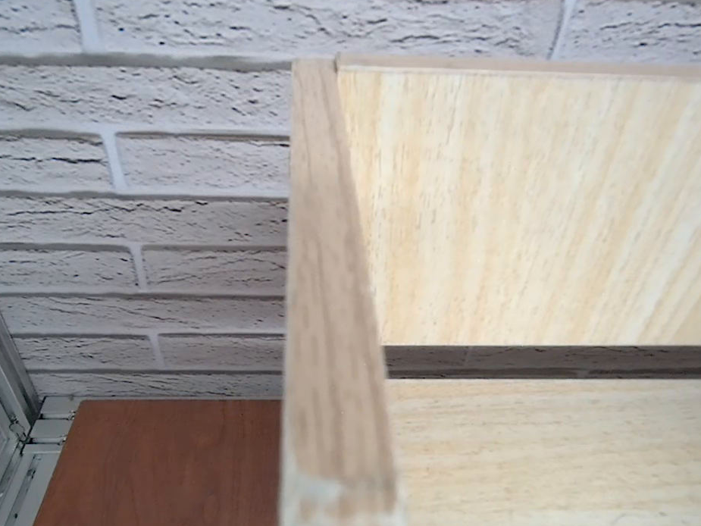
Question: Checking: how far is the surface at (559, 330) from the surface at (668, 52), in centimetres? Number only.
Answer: 29.5

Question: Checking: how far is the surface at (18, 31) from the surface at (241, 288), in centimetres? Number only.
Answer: 23.6

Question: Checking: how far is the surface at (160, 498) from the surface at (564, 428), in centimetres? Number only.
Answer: 35.2

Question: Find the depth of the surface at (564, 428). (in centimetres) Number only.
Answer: 19.4

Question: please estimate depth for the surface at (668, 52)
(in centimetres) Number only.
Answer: 38.2

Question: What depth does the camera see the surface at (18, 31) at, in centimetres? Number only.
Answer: 33.3

